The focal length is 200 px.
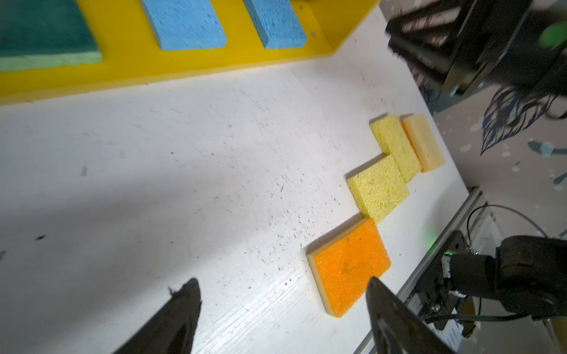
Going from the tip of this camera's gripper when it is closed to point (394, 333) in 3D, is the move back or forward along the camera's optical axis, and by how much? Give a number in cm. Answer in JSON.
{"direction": "back", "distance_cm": 2.0}

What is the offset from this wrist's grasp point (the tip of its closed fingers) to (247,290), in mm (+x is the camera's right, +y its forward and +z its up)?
(-35, 110, -62)

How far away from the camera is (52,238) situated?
14.9cm

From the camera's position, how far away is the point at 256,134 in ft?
0.842

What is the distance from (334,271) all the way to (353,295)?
0.123 feet

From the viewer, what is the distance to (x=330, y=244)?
0.248m

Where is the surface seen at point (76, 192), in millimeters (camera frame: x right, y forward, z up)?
(-168, 162, -15)

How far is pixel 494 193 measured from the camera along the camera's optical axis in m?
0.537

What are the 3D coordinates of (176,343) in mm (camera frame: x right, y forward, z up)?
(-42, 79, -63)

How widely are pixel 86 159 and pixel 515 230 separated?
87.7cm

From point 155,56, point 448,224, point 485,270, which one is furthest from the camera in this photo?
point 448,224

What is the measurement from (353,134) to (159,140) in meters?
0.294

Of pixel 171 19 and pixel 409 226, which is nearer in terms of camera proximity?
pixel 171 19

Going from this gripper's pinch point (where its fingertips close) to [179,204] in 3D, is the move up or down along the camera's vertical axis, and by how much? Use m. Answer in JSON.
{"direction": "up", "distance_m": 0.022}

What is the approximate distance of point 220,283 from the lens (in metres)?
0.194

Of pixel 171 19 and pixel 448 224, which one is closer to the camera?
pixel 171 19

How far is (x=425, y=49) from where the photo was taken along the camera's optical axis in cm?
19.3

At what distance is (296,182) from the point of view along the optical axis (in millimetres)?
266

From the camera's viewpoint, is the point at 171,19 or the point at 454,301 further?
the point at 454,301

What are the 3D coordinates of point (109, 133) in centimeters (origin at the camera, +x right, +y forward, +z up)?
(-15.9, 18.3, 3.4)

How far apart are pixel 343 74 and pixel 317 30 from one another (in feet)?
0.284

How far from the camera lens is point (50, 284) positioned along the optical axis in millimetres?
143

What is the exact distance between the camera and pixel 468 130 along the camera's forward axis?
53.1 cm

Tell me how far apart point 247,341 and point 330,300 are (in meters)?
0.097

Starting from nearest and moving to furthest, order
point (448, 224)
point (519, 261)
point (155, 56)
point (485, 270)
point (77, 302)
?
point (77, 302)
point (155, 56)
point (519, 261)
point (485, 270)
point (448, 224)

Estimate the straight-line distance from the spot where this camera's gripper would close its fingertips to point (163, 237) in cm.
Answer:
13.9

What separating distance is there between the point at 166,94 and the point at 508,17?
0.307 meters
